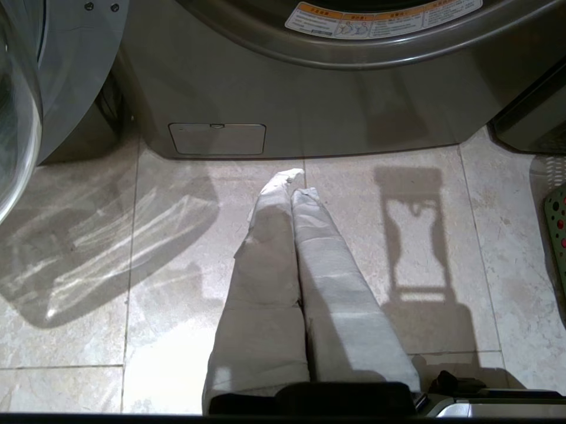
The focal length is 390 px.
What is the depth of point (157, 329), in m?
0.670
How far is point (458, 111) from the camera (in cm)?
64.9
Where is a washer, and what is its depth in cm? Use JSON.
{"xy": [273, 78], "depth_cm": 52.7}
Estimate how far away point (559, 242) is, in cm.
70.7
